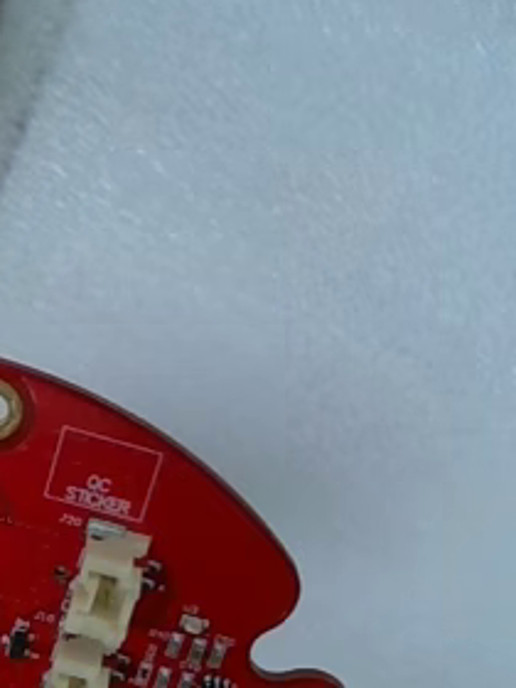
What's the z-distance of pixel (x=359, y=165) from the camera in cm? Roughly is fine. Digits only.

16

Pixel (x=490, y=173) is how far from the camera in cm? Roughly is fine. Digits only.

16

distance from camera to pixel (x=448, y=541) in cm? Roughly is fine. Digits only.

17

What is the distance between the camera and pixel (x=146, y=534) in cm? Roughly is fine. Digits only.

10

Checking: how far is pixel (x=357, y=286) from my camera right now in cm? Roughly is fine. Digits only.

16

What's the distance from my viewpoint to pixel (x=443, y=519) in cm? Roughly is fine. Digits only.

17

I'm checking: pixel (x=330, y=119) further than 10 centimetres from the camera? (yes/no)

yes

